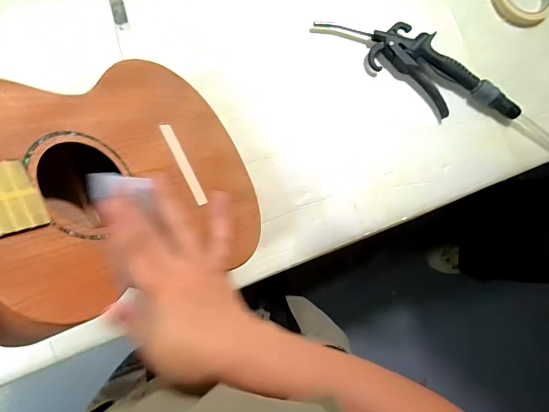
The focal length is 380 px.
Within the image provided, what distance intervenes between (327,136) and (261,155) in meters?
0.100

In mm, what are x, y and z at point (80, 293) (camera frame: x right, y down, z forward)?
(-122, 55, 232)

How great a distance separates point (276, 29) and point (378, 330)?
43.68 inches

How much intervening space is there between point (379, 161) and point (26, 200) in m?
0.442

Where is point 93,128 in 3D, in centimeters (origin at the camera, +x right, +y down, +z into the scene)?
(-14.5, -6.2, 29.0)

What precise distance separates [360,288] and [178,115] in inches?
44.26

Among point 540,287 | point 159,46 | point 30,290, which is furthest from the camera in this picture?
point 540,287

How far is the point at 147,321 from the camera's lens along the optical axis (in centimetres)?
24.3

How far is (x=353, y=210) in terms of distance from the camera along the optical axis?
0.518 metres

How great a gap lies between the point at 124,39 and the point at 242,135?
0.205m

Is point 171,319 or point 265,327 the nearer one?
point 171,319

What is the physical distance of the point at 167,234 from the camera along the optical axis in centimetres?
28.1

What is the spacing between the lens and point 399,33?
54.4cm

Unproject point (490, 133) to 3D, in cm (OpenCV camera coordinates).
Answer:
(31.5, -10.7, 56.4)

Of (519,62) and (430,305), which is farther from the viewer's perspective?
(430,305)

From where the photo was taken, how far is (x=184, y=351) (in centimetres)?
25.1

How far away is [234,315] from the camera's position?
27.9 centimetres

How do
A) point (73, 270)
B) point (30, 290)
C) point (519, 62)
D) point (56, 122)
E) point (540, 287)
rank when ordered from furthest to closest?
point (540, 287)
point (519, 62)
point (56, 122)
point (73, 270)
point (30, 290)

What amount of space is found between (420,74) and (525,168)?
21.6 cm

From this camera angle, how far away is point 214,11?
514mm

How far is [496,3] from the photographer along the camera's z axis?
58.4 centimetres

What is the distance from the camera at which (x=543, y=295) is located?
3.858 ft
